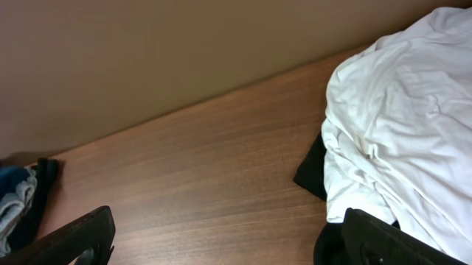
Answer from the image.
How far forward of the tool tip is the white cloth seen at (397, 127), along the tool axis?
21.1 centimetres or so.
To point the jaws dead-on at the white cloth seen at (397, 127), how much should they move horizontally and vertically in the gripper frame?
Go 21.0 centimetres to the right and 5.1 centimetres down.
